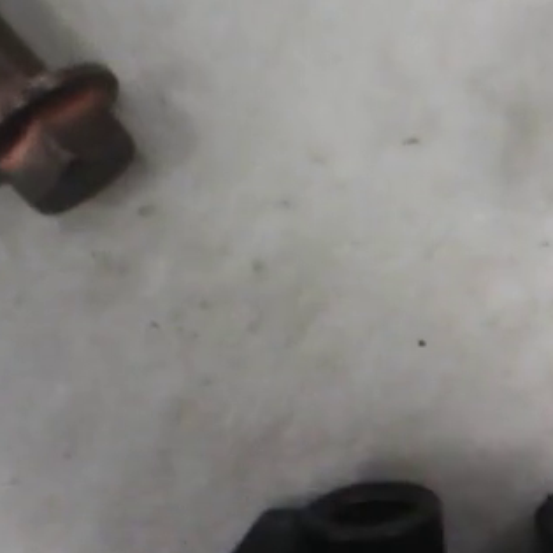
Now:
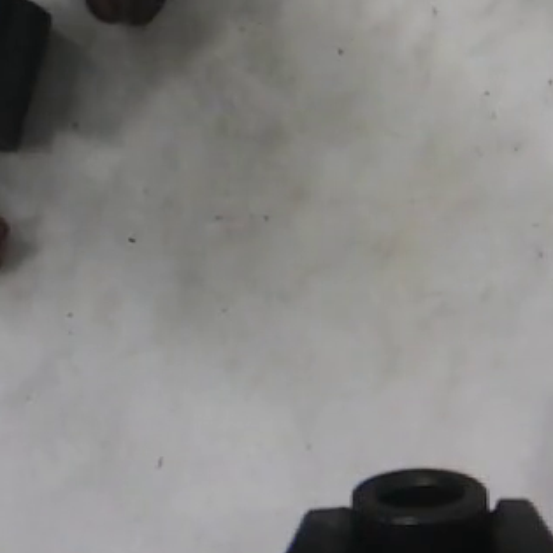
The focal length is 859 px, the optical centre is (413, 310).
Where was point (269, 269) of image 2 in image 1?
out of view
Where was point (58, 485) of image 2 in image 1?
out of view
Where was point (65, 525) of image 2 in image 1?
out of view
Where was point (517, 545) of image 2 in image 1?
on the gripper
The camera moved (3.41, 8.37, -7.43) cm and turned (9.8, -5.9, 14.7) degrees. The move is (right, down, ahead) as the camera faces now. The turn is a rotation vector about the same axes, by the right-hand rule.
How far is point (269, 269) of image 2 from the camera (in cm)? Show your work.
Same point in image 1: out of view, so can't triangulate
Depth by eye ≈ 18.8 cm
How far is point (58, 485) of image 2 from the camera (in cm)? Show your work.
Same point in image 1: out of view, so can't triangulate
Depth by eye ≈ 19.1 cm
